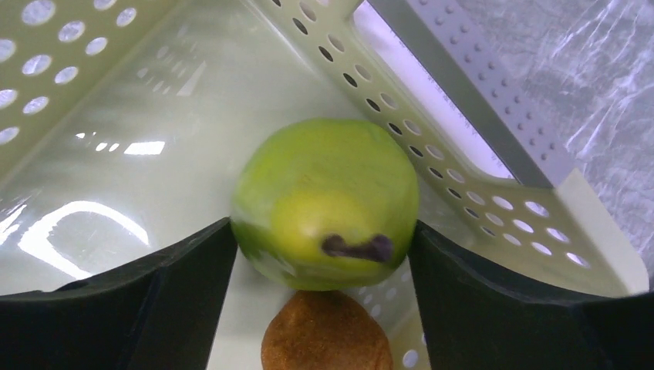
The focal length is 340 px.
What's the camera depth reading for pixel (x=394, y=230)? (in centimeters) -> ~11.8cm
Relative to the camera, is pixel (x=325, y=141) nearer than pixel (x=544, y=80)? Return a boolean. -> true
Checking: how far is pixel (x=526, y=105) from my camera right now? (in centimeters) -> ~9.5cm
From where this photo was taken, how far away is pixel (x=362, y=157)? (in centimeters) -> ~11.9cm
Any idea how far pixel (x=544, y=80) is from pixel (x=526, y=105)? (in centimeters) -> ~12.0cm
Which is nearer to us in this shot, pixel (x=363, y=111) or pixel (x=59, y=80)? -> pixel (x=59, y=80)
